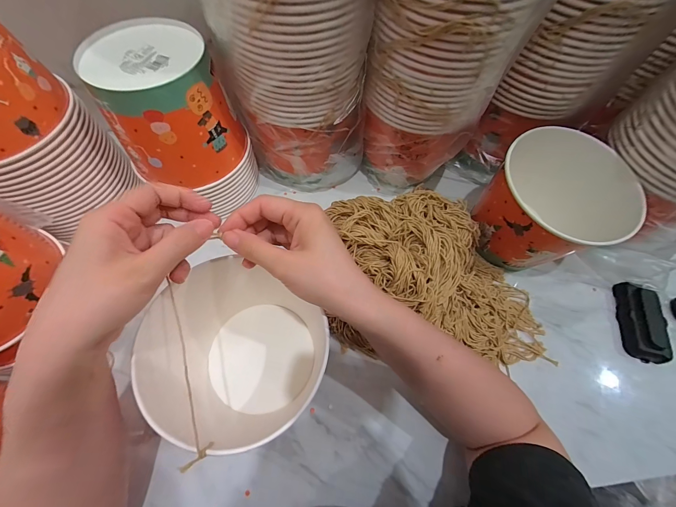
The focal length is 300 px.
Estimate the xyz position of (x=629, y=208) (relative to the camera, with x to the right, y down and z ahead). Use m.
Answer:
(0.350, -0.053, 0.355)

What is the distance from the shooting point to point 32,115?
30.8 cm

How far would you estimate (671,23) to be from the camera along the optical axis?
313 mm

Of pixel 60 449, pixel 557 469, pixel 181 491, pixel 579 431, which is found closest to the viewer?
pixel 60 449

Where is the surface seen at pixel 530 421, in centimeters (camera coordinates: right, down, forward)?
(18.1, 15.8, 27.7)

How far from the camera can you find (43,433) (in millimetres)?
198

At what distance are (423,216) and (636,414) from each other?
13.53 inches

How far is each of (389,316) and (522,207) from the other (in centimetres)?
21.8

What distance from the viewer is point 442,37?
27.8cm

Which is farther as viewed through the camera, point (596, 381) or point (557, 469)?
point (596, 381)

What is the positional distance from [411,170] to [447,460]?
0.381 m

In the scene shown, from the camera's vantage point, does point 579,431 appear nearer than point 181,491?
No

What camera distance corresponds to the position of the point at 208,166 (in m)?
0.385

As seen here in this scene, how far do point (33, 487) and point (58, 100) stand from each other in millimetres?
373

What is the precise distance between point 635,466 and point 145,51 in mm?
733

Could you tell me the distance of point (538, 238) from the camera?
351 millimetres

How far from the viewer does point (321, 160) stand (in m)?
0.428

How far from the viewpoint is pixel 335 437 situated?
0.346m

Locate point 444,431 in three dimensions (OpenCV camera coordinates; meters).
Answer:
(0.126, 0.211, 0.352)

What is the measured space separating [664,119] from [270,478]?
22.84 inches

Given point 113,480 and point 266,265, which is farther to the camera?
point 113,480

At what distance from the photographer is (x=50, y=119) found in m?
0.324

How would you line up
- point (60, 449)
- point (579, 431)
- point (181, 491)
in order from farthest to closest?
1. point (579, 431)
2. point (181, 491)
3. point (60, 449)
